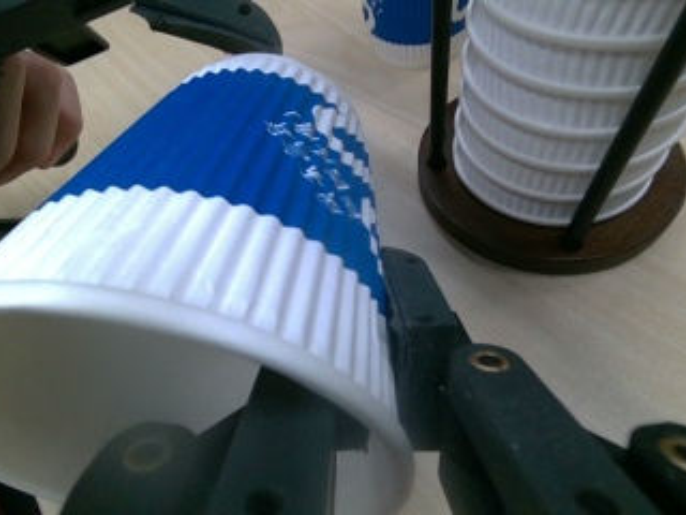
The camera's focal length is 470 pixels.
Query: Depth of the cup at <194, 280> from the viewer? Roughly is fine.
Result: ~6 centimetres
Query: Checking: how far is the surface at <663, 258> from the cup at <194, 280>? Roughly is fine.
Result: ~19 centimetres
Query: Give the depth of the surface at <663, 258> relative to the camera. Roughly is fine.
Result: ~18 centimetres
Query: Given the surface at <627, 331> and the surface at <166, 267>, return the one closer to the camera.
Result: The surface at <166, 267>
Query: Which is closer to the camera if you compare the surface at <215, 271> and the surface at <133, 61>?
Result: The surface at <215, 271>
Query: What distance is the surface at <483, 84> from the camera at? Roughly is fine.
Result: ~16 centimetres
